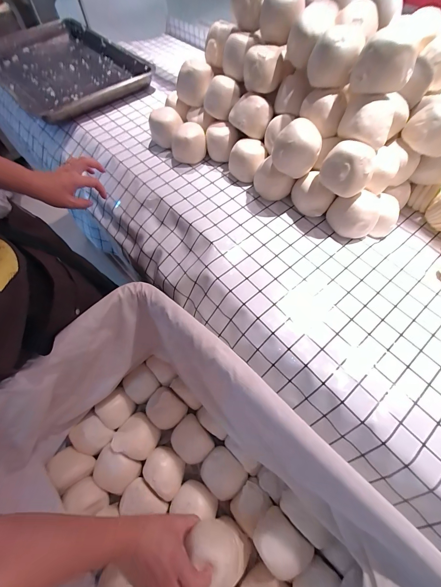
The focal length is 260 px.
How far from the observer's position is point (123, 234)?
67.5 centimetres

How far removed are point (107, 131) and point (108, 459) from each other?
857 millimetres

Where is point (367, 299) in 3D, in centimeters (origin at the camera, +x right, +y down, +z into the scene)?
(26.8, 1.0, 47.9)

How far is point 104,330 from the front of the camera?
1.508 ft

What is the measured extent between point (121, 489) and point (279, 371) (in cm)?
40.1

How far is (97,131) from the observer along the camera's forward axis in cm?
77.0

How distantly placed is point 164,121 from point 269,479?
2.821 feet

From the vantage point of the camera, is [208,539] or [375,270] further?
[375,270]

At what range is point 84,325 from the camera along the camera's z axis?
426 millimetres

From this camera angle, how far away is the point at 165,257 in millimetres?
599

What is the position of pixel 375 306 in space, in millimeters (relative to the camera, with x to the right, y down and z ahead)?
(279, 23, 471)

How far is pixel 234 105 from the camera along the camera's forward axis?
0.596 m

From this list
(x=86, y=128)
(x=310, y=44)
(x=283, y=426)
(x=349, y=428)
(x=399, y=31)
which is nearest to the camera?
(x=283, y=426)

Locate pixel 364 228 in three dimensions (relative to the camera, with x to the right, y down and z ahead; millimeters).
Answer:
(281, -127, 513)

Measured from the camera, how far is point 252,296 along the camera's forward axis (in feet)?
1.583

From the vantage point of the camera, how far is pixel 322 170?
1.627ft

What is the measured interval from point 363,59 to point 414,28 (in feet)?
0.853

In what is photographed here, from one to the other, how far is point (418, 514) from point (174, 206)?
673 millimetres

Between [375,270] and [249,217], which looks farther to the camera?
[249,217]

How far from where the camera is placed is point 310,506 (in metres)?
0.406

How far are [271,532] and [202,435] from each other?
0.666ft

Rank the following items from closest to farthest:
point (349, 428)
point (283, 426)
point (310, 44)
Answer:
point (283, 426), point (349, 428), point (310, 44)

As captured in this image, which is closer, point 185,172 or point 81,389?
point 81,389
